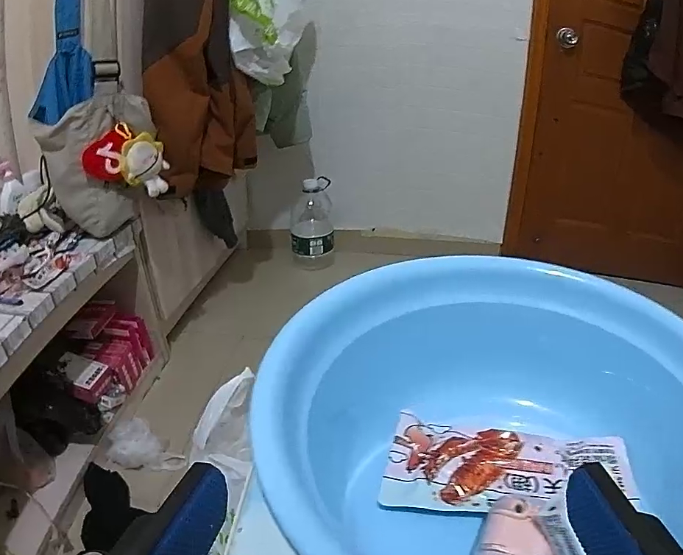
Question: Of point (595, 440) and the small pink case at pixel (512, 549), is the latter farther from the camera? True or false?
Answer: False

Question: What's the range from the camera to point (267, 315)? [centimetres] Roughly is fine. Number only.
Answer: 142

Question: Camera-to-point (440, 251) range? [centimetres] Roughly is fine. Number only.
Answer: 171

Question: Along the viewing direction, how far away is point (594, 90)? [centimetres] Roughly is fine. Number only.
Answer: 131

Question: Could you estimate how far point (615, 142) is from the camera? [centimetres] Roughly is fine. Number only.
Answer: 137

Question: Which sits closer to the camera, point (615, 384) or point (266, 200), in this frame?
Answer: point (615, 384)

